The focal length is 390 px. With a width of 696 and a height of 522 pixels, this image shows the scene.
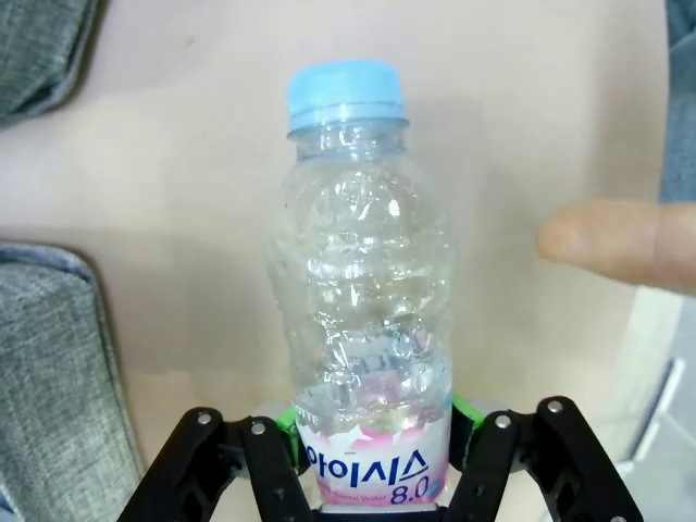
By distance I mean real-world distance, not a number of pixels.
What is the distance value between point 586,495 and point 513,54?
0.466ft

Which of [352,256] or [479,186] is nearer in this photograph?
[352,256]

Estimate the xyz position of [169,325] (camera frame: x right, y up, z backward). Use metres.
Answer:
(-0.073, -0.023, -0.154)

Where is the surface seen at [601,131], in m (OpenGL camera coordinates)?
(0.102, 0.055, -0.130)

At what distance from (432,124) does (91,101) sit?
0.136m

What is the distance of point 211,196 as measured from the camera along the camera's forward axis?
0.140 meters

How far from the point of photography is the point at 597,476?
0.072 m

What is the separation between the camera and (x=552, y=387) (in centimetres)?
15.9

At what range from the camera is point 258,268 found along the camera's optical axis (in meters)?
0.147

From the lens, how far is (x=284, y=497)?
80mm

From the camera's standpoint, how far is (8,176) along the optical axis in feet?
0.454

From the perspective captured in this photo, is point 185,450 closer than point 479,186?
Yes

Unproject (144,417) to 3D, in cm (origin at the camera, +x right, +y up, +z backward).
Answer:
(-9.7, -7.1, -16.7)

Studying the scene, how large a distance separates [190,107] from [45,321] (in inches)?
3.76

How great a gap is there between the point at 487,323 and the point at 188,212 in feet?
0.405

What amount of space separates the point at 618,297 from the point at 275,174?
15.2 cm

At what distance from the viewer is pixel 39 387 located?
110 millimetres

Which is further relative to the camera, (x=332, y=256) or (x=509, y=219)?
(x=509, y=219)

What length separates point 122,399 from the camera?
0.160m

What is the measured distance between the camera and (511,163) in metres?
0.135

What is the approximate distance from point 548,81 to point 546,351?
0.111 m
